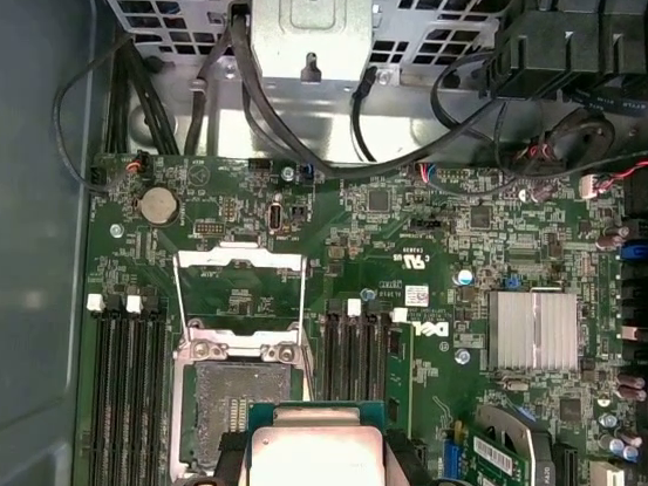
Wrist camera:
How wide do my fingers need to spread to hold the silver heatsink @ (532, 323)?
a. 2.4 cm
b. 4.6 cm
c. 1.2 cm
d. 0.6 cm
b. 4.6 cm
